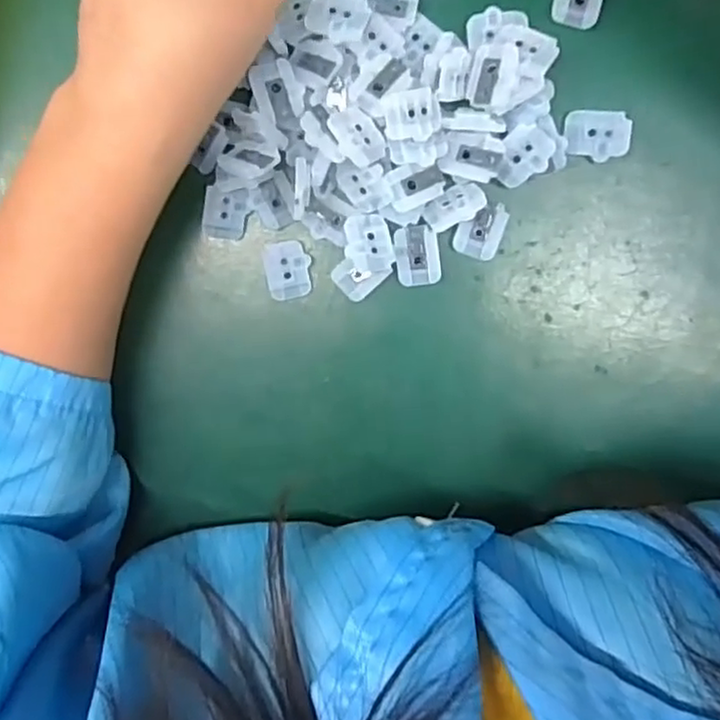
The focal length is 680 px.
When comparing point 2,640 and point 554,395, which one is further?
point 554,395

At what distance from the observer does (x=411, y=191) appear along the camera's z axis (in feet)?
0.783

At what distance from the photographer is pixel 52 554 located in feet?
0.700

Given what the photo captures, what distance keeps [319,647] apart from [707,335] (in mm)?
169

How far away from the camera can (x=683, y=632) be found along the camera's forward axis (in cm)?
19.7

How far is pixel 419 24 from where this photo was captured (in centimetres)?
23.4

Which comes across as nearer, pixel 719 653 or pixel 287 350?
pixel 719 653

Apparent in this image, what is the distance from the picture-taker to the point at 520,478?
0.262 metres

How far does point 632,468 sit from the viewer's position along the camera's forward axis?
0.881 ft

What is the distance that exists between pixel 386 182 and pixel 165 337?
0.334ft

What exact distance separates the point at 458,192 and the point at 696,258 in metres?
0.086

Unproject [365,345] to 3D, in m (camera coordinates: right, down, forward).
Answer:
(0.001, -0.007, 0.255)

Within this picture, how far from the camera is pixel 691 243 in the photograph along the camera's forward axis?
250 millimetres

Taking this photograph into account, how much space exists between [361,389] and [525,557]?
7.8 centimetres

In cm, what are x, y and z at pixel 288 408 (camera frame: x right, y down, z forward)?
(-2.7, 1.7, 25.9)

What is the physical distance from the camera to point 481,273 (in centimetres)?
25.1

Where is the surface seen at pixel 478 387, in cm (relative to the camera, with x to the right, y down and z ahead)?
(4.2, 0.8, 25.9)

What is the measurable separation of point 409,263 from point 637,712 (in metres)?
0.143

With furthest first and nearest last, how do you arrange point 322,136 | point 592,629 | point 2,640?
point 322,136 > point 592,629 > point 2,640

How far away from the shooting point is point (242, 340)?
256 millimetres

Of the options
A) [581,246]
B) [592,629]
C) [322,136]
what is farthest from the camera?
[581,246]

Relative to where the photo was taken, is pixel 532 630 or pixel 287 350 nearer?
pixel 532 630

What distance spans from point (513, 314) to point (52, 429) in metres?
0.163
